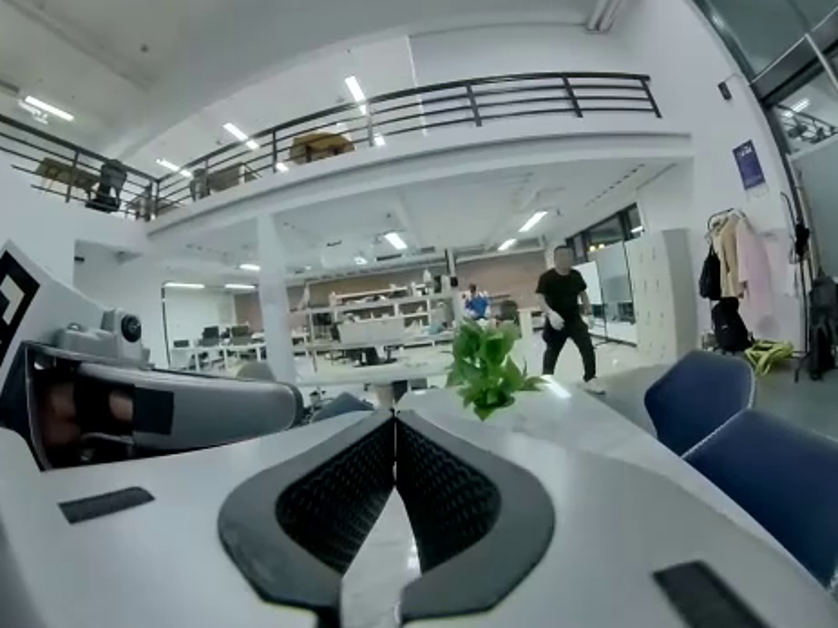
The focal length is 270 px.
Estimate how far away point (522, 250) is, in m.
6.433
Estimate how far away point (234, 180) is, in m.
3.553
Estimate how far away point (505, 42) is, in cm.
299.6
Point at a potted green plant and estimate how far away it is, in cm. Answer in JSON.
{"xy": [487, 362], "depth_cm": 54.9}
